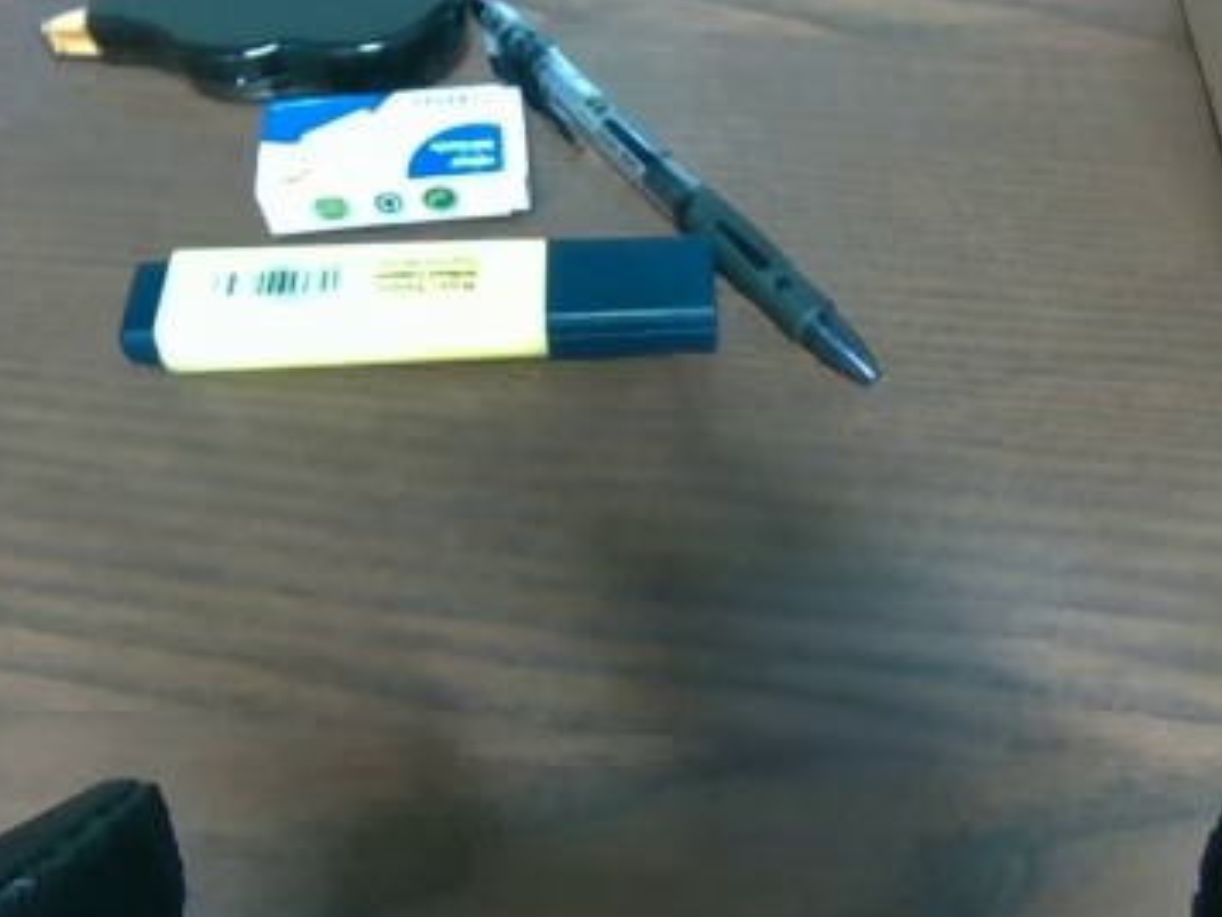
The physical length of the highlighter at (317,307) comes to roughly 11.5 cm.
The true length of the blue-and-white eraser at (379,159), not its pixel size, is 5.5 cm.
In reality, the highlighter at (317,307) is 2.5 cm wide.
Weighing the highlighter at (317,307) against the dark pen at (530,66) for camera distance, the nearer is the highlighter.
